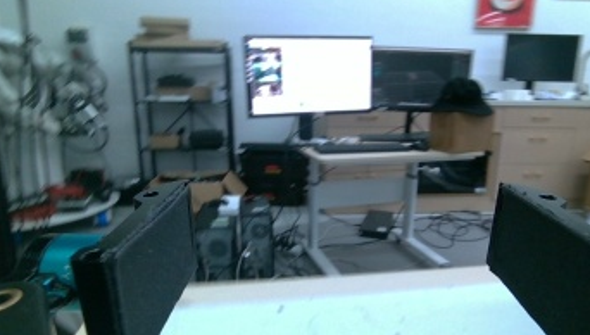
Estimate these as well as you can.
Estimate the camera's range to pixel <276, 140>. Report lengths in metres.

Roughly 3.36 m.

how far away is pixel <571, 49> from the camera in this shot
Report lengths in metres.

Roughly 3.15 m.

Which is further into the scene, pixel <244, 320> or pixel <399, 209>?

Pixel <399, 209>.

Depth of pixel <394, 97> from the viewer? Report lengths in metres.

Roughly 2.02 m.

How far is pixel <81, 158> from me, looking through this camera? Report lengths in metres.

Roughly 3.19 m.

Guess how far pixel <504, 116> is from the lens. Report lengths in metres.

Roughly 2.80 m.

